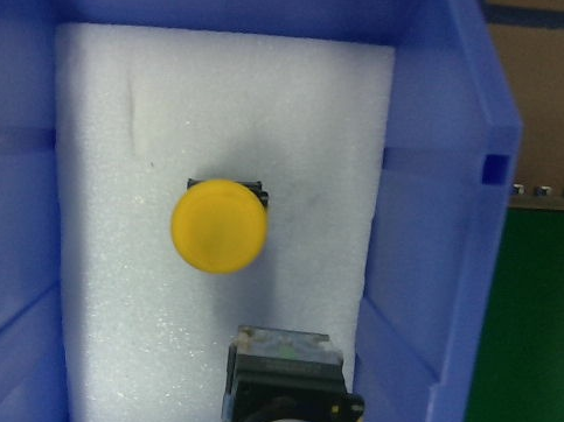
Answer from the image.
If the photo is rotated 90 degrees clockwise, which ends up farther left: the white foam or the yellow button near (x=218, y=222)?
The yellow button.

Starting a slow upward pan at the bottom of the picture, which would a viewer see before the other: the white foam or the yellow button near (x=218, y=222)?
The yellow button.

